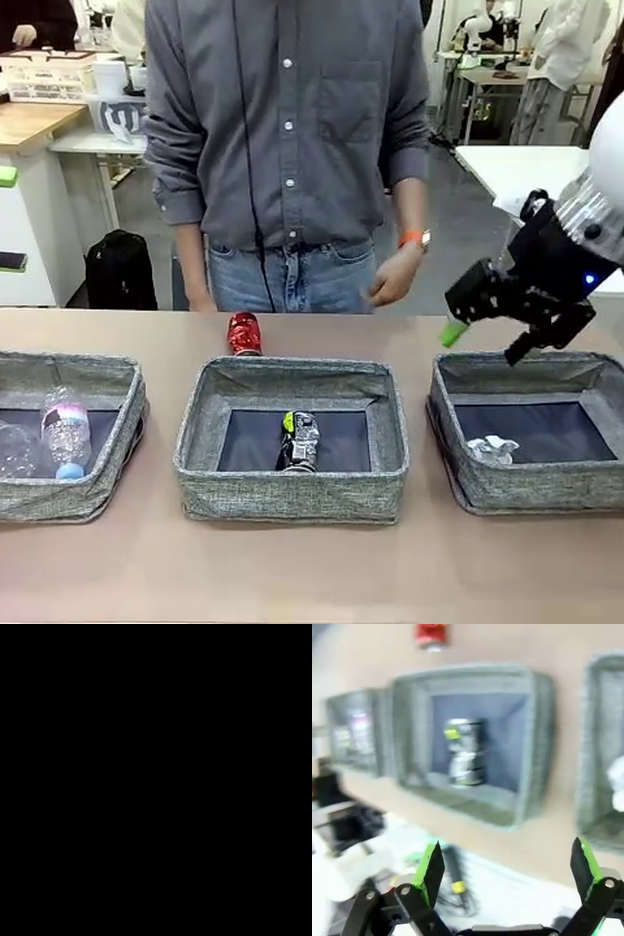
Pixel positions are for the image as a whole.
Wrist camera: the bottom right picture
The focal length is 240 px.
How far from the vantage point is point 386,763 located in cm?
54.5

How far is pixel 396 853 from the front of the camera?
0.759m

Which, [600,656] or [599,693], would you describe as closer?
[600,656]

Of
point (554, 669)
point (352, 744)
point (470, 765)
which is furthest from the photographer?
point (352, 744)

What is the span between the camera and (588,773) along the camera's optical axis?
0.238m

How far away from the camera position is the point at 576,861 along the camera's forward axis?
0.116 m

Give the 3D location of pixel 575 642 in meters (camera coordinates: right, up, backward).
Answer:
(0.148, 0.198, -0.275)

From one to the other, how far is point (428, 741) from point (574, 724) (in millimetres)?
288

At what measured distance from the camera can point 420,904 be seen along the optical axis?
86 millimetres

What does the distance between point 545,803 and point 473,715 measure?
0.190 metres

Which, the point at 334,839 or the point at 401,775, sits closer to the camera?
the point at 401,775

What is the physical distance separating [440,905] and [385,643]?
893 millimetres

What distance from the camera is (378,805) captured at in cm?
69.1

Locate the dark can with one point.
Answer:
[463, 751]

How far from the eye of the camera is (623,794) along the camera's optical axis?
0.747 feet

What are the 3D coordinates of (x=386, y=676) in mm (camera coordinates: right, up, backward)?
(-204, 256, -534)

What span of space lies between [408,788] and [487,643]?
0.302 m

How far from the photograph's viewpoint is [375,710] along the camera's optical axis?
488 mm
